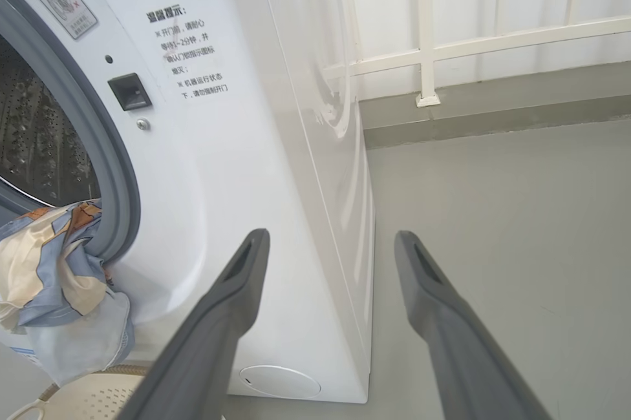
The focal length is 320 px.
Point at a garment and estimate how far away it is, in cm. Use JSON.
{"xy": [59, 305], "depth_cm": 28.2}
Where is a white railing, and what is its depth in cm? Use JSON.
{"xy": [461, 49], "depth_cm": 84.3}
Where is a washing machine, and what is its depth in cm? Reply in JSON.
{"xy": [131, 79], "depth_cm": 19.8}
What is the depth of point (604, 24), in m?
0.77
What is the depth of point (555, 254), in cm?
55.6
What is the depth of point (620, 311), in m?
0.45
